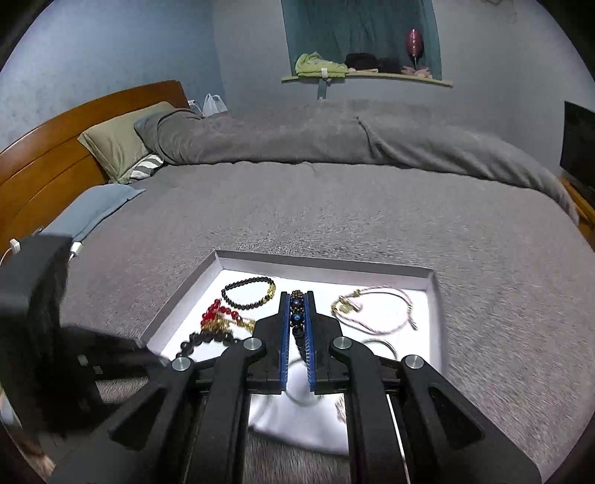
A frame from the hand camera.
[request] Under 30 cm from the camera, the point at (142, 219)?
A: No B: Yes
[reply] A
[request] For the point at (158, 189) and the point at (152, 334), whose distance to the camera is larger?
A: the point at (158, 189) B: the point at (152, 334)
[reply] A
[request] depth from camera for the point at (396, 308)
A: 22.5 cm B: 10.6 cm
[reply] A
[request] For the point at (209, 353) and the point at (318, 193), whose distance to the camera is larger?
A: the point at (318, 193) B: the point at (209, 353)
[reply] A
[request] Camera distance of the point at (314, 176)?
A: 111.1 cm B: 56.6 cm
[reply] B
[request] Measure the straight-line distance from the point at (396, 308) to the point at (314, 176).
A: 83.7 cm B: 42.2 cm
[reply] B
